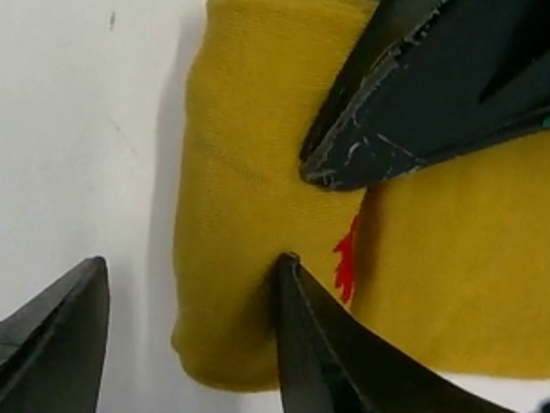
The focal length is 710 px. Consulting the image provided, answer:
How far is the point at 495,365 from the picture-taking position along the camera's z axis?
0.619 feet

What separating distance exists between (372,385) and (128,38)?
10.1cm

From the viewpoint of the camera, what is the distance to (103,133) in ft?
0.52

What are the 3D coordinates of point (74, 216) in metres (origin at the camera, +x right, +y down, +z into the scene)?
(-0.047, 0.002, 0.164)

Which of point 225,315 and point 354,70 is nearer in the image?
point 354,70

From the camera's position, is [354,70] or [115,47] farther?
[115,47]

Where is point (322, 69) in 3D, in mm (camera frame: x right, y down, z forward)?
(9, -26, 135)

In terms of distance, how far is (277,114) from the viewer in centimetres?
13.7

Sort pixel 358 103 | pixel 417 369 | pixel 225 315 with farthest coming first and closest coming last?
pixel 225 315
pixel 358 103
pixel 417 369

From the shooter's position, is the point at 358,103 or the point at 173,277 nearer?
the point at 358,103

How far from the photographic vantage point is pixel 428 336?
0.18 m

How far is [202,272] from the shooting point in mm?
149

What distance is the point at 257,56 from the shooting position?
13.3 cm

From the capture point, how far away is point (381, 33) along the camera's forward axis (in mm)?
126

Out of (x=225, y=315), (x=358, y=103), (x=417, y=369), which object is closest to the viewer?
(x=417, y=369)

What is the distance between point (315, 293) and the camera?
4.85 inches

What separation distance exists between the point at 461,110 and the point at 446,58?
1.4 centimetres

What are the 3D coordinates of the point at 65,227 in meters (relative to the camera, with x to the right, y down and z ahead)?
(-0.050, 0.005, 0.164)

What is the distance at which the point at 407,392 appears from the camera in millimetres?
82

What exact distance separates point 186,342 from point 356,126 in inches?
2.53

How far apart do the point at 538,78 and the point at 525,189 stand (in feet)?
0.18

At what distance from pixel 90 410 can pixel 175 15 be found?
85mm

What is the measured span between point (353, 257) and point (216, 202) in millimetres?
46
